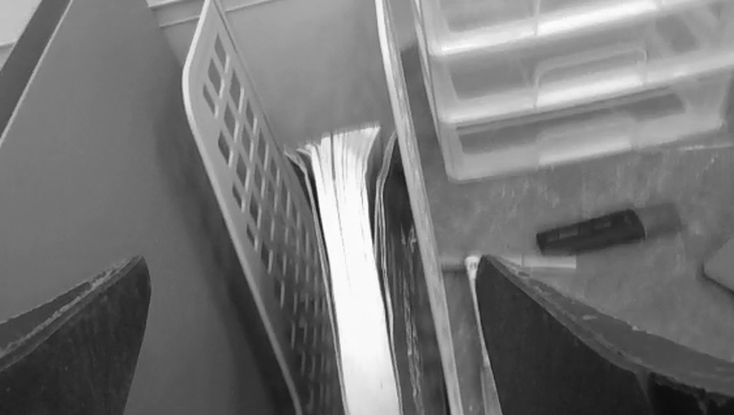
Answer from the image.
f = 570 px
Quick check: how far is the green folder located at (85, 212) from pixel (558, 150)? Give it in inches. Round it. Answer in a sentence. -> The direct distance between the green folder located at (85, 212) and pixel (558, 150) works out to 16 inches.
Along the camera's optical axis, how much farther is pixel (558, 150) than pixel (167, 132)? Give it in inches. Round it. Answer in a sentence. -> The camera's distance to pixel (558, 150) is greater than its distance to pixel (167, 132) by 10 inches.
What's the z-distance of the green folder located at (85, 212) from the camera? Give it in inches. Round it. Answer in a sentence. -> By my estimate, the green folder located at (85, 212) is 7 inches from the camera.
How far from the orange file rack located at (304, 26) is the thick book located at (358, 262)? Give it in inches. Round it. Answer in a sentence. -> The real-world distance between the thick book located at (358, 262) and the orange file rack located at (304, 26) is approximately 5 inches.
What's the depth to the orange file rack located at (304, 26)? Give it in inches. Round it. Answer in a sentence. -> The orange file rack located at (304, 26) is at a depth of 11 inches.
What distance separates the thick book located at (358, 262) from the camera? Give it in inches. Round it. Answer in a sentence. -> The depth of the thick book located at (358, 262) is 8 inches.
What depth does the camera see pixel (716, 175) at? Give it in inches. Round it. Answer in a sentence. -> Pixel (716, 175) sits 19 inches from the camera.
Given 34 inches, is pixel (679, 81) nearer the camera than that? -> Yes
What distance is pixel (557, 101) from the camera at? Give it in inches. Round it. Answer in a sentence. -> From the lens, pixel (557, 101) is about 18 inches away.
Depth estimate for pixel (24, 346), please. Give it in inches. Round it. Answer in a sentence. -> The estimated depth of pixel (24, 346) from the camera is 3 inches.
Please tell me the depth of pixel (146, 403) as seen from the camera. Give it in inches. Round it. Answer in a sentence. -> Pixel (146, 403) sits 7 inches from the camera.
